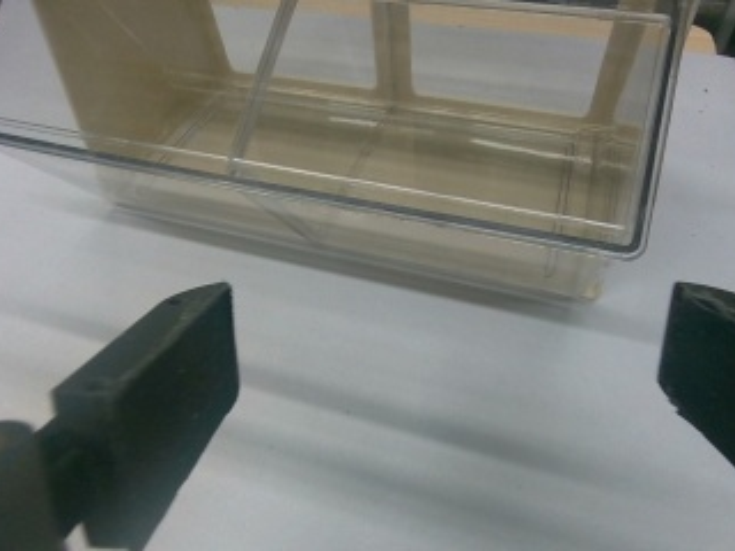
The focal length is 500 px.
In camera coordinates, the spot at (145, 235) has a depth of 27.4 centimetres.
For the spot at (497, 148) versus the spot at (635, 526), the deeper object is the spot at (497, 148).
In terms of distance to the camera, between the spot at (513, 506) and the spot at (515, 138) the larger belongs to the spot at (515, 138).
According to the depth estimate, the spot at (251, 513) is 17.6 centimetres from the camera.
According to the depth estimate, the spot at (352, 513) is 17.1 centimetres from the camera.
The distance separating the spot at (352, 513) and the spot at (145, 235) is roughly 18.4 centimetres.
